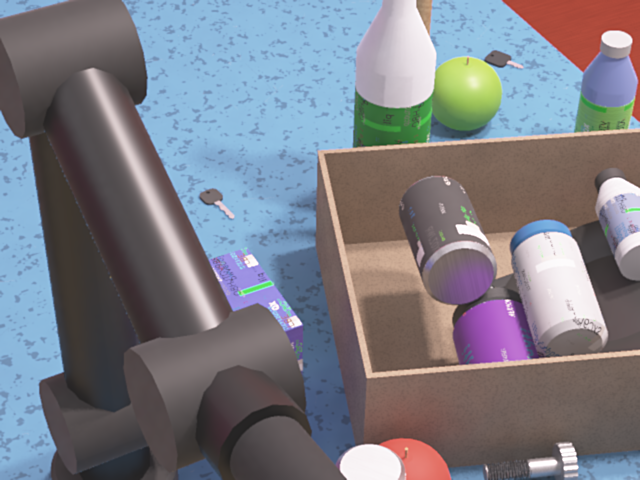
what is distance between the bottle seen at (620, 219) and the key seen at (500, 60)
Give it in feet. 1.4
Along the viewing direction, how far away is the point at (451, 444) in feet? 4.3
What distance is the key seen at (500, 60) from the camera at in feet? 5.9
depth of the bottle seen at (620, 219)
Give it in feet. 4.6
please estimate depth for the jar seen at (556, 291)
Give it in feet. 4.3
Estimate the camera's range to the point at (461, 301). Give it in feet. 4.4
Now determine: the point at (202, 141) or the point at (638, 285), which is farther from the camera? point at (202, 141)
